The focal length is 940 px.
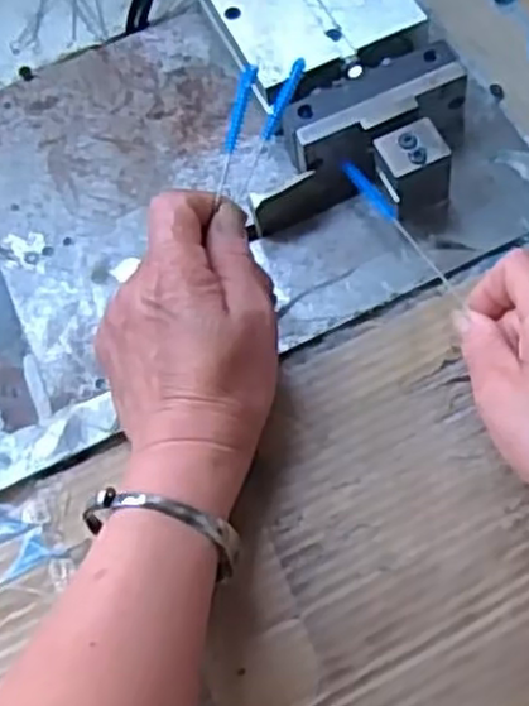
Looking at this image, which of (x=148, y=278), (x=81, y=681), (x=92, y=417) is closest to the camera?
(x=81, y=681)

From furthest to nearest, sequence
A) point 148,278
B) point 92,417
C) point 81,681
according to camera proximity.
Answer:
point 92,417
point 148,278
point 81,681

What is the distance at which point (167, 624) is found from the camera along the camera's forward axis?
1.105 ft

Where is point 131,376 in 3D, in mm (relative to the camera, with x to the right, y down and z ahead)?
(-57, 10, 419)

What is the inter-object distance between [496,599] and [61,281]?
0.26 m

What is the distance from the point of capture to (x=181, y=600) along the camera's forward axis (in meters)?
0.35

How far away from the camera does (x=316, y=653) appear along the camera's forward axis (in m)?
0.40

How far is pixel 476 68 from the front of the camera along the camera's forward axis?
1.666ft

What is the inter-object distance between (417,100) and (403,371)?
13.5 cm

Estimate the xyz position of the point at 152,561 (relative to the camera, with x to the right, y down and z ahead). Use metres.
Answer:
(-0.039, 0.074, 0.351)

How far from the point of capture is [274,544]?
0.42 m

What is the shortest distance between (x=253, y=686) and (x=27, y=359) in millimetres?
186

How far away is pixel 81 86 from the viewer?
0.54m

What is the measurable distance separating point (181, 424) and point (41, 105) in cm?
23.5

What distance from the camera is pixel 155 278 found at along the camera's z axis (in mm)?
408

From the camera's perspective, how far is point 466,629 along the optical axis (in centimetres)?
40.1

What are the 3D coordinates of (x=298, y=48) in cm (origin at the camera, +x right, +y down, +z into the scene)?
(1.8, -15.8, 47.8)

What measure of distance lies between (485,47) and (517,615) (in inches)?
12.09

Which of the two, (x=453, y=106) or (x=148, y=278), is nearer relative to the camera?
(x=148, y=278)

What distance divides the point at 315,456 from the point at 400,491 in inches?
1.66

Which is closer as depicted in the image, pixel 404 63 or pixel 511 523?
pixel 511 523

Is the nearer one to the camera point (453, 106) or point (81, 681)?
point (81, 681)

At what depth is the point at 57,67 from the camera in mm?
546
